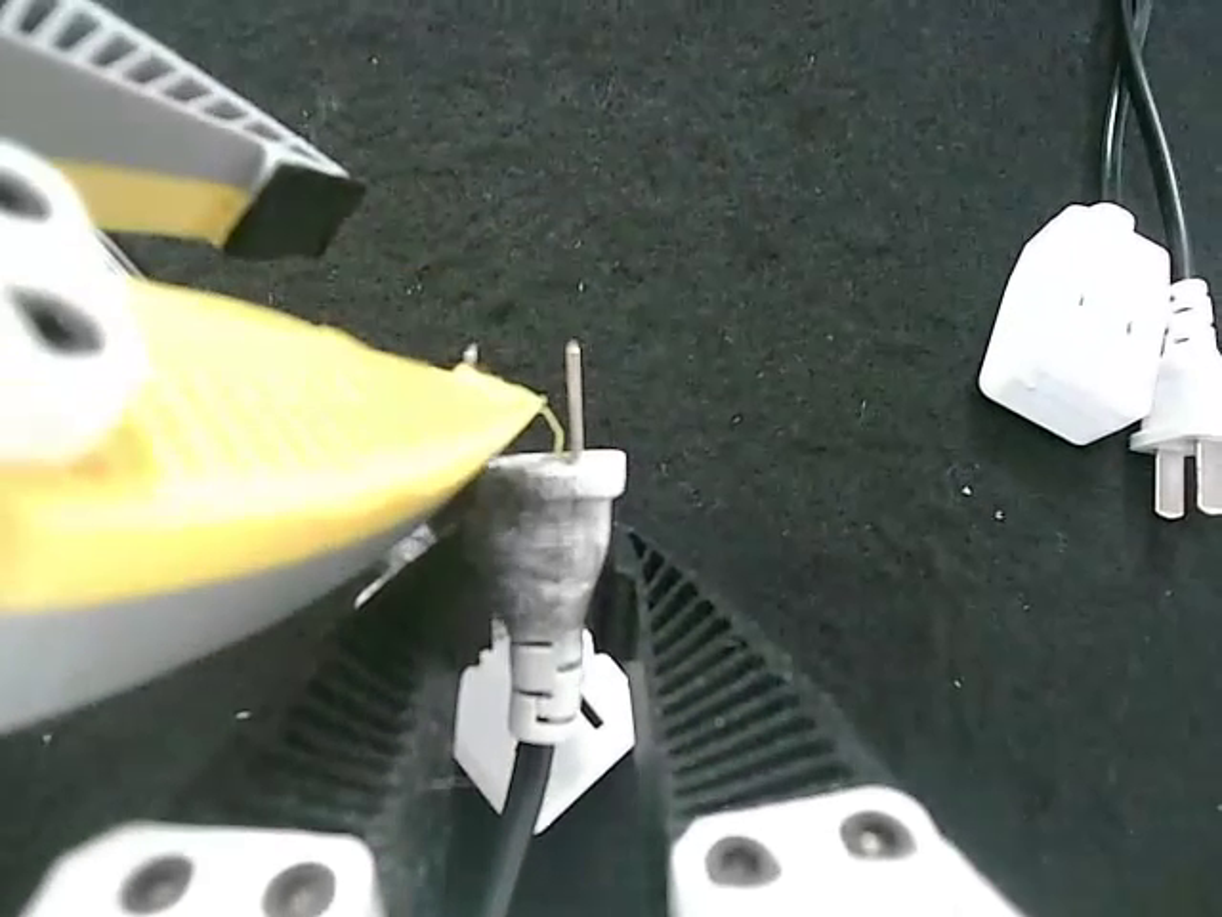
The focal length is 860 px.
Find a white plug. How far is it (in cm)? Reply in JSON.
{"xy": [1072, 362], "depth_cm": 18.4}
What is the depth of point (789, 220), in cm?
20.3
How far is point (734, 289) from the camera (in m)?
0.20
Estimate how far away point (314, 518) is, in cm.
6.2
